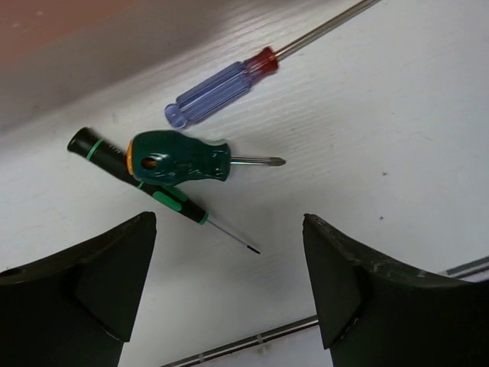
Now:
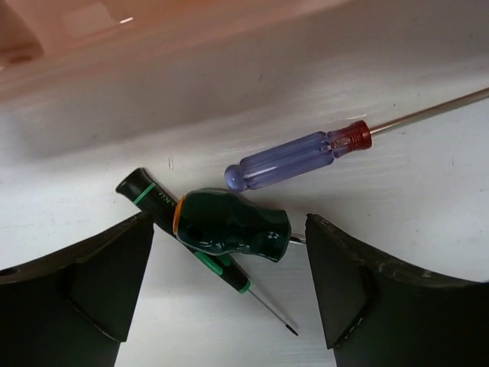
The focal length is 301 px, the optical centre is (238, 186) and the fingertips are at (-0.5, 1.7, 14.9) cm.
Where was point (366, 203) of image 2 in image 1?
[288, 120]
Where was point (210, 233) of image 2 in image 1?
[161, 162]
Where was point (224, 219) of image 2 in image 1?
[172, 149]
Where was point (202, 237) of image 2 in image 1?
[155, 166]
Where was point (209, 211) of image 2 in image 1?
[157, 143]
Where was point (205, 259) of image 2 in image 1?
[163, 198]
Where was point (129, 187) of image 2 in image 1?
[79, 144]
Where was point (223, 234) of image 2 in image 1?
[173, 161]
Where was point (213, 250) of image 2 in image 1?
[167, 180]
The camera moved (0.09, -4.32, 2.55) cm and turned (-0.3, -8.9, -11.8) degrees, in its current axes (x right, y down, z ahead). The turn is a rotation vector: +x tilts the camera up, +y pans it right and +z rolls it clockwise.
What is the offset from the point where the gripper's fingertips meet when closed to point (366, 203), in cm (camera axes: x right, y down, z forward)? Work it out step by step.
Same point in image 1: (288, 120)
Lens distortion: small
Without the rotation = (288, 120) rotated by (0.3, 8.9, 11.8) degrees = (351, 133)
Shift in y = 133 - 203 = -70 px
Pixels from centre = 133 - 186 = -53 px
Depth = (focal length · move down - pixels from centre · move ahead) / shift = (301 · (-4.32) - (-53) · 2.55) / (-70) = (-1300.32 - (-135.15)) / (-70) = -1165.17 / (-70) = 16.6 cm
Right of the camera = (x - centre x) · depth / focal length = (366 - 238) · 16.6 / 301 = 7.1 cm
Down from the camera = (y - centre y) · depth / focal length = (203 - 186) · 16.6 / 301 = 0.9 cm
Offset = (right, down, depth) - fingertips = (7.1, 0.9, 16.6) - (-0.5, 1.7, 14.9) = (7.6, -0.8, 1.7) cm
If I closed now, would that point be between the fingertips? no
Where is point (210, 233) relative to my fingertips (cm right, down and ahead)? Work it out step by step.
Same point in image 1: (161, 162)
Lens distortion: small
Without the rotation = (161, 162) rotated by (0.3, 8.9, 11.8) degrees = (215, 151)
Shift in y = 151 - 233 = -82 px
Pixels from centre = 151 - 186 = -35 px
Depth = (focal length · move down - pixels from centre · move ahead) / shift = (301 · (-4.32) - (-35) · 2.55) / (-82) = (-1300.32 - (-89.25)) / (-82) = -1211.07 / (-82) = 14.8 cm
Right of the camera = (x - centre x) · depth / focal length = (210 - 238) · 14.8 / 301 = -1.4 cm
Down from the camera = (y - centre y) · depth / focal length = (233 - 186) · 14.8 / 301 = 2.3 cm
Offset = (right, down, depth) - fingertips = (-1.4, 2.3, 14.8) - (-0.5, 1.7, 14.9) = (-0.9, 0.6, -0.1) cm
If I closed now, would that point be between the fingertips? yes
